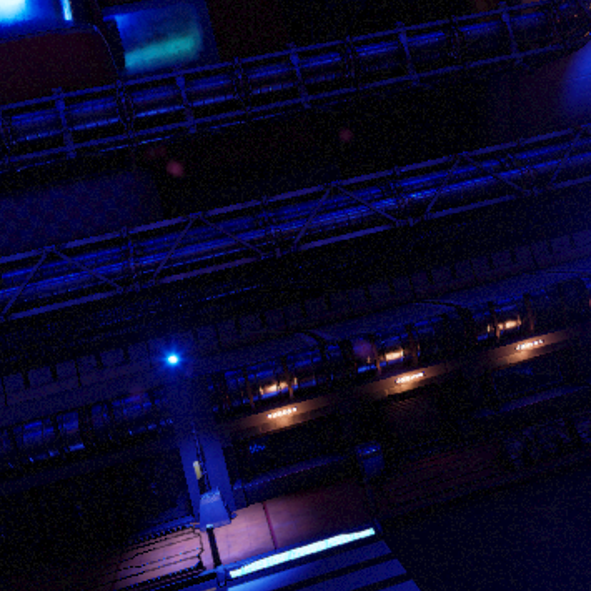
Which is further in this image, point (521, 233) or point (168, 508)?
point (521, 233)

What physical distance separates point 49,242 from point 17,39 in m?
9.47

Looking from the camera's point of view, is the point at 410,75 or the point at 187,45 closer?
the point at 410,75

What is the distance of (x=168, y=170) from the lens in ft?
101

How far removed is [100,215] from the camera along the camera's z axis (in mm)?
22170

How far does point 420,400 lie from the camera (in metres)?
21.8

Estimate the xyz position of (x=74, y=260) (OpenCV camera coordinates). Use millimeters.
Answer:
(-7479, -1224, 17349)

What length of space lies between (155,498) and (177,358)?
5.70 m

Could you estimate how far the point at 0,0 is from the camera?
72.8 ft

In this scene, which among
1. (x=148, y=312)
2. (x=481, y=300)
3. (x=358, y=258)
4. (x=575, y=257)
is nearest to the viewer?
(x=481, y=300)

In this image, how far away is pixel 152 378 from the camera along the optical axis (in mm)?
19245

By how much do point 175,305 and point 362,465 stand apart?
8.73 meters

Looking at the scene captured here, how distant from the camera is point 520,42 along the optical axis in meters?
24.8

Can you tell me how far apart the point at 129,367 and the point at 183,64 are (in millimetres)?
20786

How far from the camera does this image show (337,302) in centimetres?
2057

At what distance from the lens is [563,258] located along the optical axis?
22.1 m

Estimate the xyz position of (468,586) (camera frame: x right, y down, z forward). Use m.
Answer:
(3.92, 6.62, 13.33)

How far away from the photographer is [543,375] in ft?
74.9

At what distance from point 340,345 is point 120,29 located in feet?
78.9

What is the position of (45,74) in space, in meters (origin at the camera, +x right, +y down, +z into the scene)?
(-11.26, -10.00, 22.35)

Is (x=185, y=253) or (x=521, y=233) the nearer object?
(x=185, y=253)

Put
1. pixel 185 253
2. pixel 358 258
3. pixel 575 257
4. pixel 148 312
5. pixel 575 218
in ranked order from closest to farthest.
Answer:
pixel 185 253
pixel 148 312
pixel 358 258
pixel 575 257
pixel 575 218

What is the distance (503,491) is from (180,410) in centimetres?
1081
